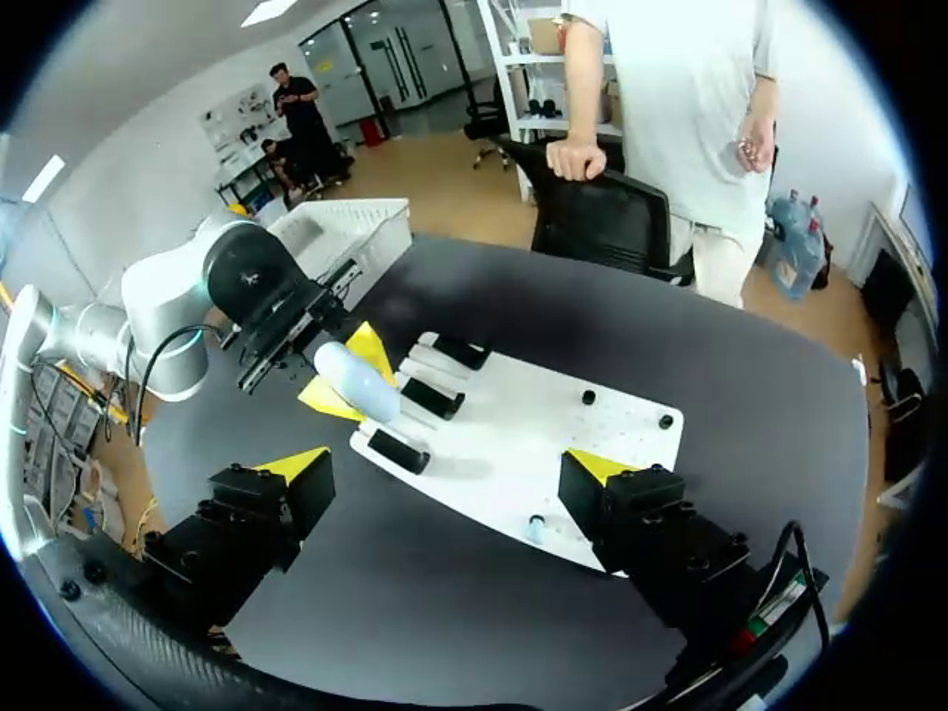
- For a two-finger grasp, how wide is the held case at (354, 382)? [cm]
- about 2.2 centimeters
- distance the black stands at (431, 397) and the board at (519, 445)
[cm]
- about 9.1 centimeters
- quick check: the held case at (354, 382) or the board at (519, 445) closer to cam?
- the held case
